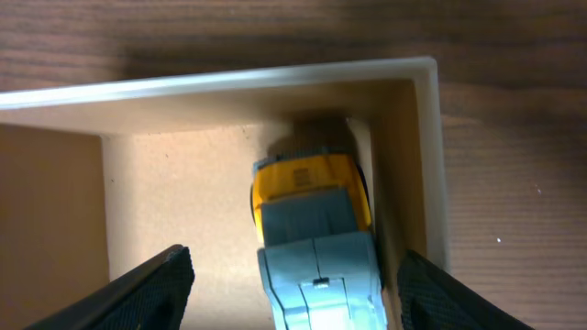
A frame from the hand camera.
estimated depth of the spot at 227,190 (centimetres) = 19.5
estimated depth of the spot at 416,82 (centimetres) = 9.3
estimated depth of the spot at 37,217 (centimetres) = 14.8
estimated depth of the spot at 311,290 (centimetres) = 11.4
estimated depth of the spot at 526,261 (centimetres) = 18.0
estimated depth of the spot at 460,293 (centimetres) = 6.6
